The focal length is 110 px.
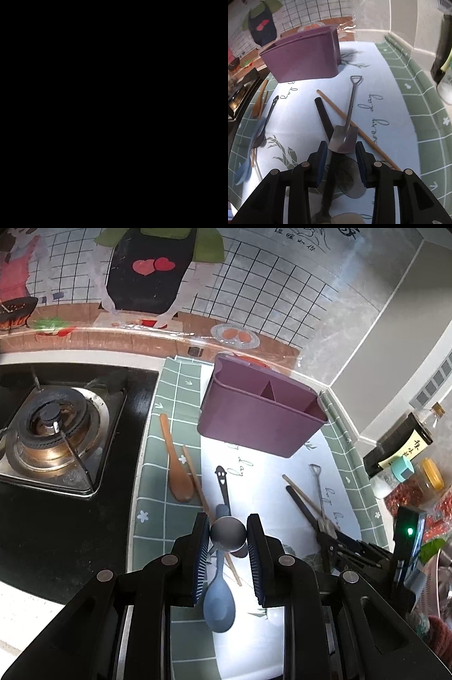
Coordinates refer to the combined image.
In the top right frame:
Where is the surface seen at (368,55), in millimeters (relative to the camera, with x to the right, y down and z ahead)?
(82, -165, 271)

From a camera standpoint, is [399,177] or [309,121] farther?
[309,121]

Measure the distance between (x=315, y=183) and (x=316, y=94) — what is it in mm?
166

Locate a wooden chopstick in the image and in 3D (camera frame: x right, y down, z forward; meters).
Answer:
(341,113), at (0.003, 0.003, 0.165)

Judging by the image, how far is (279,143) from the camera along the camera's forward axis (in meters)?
0.149

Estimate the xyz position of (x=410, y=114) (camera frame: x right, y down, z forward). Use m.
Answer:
(0.113, 0.003, 0.145)

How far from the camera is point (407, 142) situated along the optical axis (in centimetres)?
12.1

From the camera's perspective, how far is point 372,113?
159mm

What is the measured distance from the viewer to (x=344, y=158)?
0.407 feet

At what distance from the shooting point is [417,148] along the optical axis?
0.112 meters

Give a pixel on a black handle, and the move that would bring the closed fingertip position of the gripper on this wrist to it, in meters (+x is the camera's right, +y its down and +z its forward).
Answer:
(324,117), offset (-0.026, -0.034, 0.037)

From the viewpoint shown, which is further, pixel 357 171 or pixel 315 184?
pixel 357 171

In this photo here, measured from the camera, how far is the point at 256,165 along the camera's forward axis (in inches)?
5.03

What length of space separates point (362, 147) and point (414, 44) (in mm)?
280

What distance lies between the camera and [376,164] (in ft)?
0.241

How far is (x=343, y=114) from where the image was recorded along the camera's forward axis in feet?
0.538

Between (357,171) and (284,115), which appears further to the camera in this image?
(284,115)

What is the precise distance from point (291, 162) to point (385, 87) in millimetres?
207

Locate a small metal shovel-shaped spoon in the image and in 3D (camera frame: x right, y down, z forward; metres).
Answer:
[345, 138], at (0.007, 0.033, 0.131)

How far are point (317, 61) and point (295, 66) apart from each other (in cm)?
5.4
